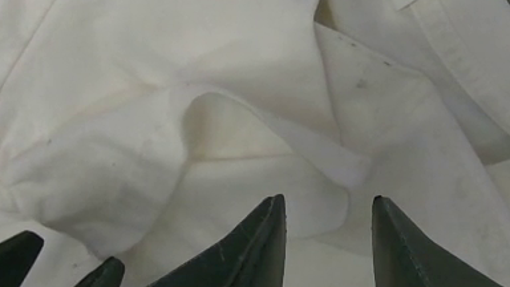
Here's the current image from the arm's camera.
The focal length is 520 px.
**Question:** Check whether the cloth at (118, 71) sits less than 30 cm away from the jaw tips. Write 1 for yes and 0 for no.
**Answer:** 1

